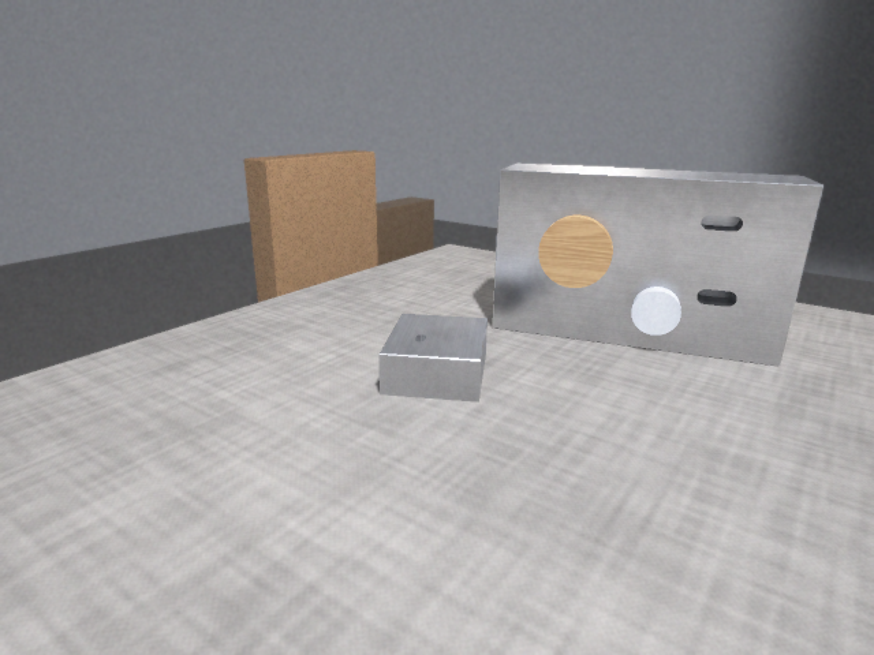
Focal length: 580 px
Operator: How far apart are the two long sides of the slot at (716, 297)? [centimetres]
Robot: 1cm
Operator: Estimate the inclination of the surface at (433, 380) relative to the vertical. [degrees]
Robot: 0°
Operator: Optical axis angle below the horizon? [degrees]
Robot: 21°
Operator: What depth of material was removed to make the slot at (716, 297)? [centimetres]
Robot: 2cm
